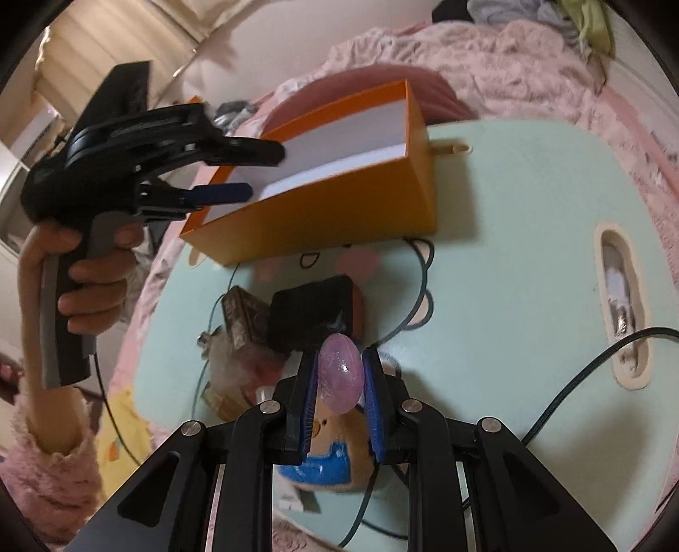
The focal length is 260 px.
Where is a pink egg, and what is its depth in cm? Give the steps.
Position in the image: (339, 372)
Edge pixels: (340, 333), (341, 414)
Size in pixels = sqrt((341 - 340)^2 + (414 - 333)^2) = 81 px
Physical size: about 3.8 cm
Distance from the camera = focal length * physical size / size in pixels = 260 * 3.8 / 81 = 12.2 cm
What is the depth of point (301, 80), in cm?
72.0
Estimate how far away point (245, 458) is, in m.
0.055
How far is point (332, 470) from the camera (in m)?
0.103
